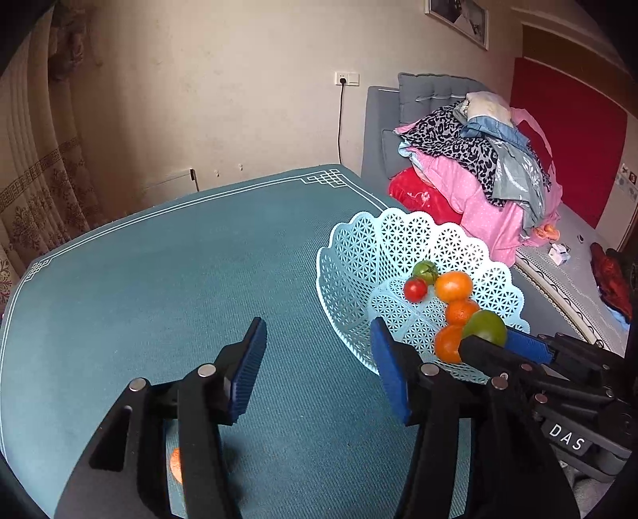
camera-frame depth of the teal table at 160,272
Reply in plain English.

The camera sees the teal table at 160,272 at a depth of 264 mm.

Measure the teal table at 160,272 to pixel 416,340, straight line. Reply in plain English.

Going straight from the teal table at 160,272 to pixel 416,340 covers 301 mm.

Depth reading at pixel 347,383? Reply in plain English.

From the look of it, pixel 347,383 is 186 mm from the camera.

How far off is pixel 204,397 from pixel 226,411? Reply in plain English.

Straight-line distance, pixel 226,411 to pixel 204,397: 8 mm.

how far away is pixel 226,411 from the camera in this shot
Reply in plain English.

From the lens, pixel 226,411 is about 63 mm away.

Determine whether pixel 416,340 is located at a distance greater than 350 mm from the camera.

no

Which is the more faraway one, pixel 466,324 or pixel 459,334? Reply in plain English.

Between pixel 459,334 and pixel 466,324, the one that lies farther from the camera is pixel 459,334.

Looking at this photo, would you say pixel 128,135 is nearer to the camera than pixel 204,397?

no

